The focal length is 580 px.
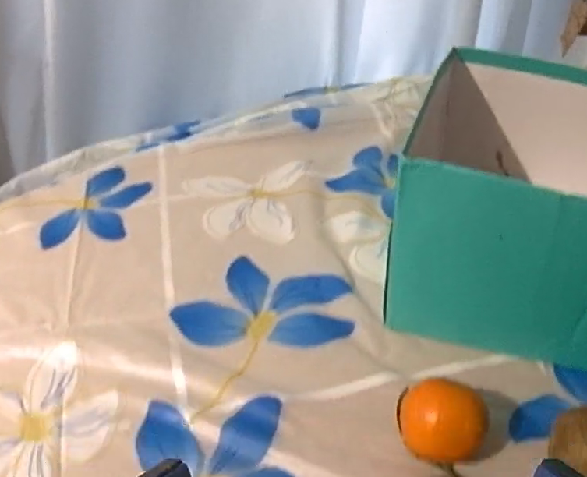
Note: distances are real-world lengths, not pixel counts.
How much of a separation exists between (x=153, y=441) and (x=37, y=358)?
10.2cm

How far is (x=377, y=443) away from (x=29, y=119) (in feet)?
1.488

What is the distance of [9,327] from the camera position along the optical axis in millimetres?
342

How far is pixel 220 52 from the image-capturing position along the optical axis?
1.929 ft

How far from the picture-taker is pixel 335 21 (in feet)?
2.009

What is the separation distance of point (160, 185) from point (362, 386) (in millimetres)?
258

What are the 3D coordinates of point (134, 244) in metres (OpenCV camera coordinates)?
(-0.113, 0.002, 0.406)

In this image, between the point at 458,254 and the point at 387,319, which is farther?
the point at 387,319

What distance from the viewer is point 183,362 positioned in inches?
12.32

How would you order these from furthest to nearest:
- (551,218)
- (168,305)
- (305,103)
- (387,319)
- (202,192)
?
1. (305,103)
2. (202,192)
3. (168,305)
4. (387,319)
5. (551,218)

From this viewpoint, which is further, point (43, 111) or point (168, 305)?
point (43, 111)

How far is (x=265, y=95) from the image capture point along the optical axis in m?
0.637

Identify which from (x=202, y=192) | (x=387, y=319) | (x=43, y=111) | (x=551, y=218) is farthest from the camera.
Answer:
(x=43, y=111)

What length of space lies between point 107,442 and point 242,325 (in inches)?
4.12

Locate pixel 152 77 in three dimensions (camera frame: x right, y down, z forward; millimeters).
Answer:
(-144, -165, 566)

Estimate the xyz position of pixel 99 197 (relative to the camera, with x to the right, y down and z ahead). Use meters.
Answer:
(-0.159, -0.037, 0.462)

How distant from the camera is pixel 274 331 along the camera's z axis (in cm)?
33.0

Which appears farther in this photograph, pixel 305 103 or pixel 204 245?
pixel 305 103

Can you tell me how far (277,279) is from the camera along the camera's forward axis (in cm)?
36.7

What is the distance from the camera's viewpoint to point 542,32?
701 mm

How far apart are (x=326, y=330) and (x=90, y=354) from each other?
13.9cm

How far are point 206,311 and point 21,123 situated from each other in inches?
12.74

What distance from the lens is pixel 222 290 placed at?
0.362m
